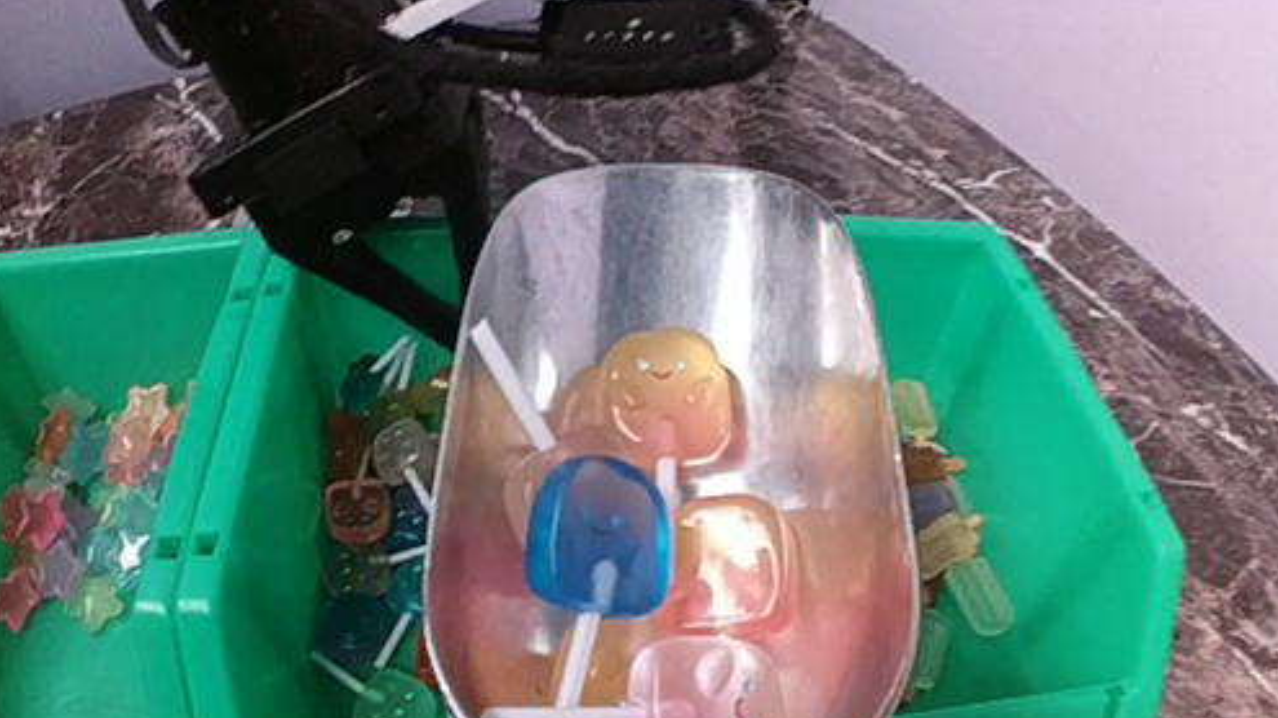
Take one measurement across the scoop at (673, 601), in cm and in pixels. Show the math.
Real size ≈ 5.5 cm
Opposite edges: (427, 601), (917, 601)
Size in pixels = 917 - 427 = 490 px
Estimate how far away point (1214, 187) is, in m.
0.47
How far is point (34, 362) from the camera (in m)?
0.26
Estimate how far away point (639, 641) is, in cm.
9.9
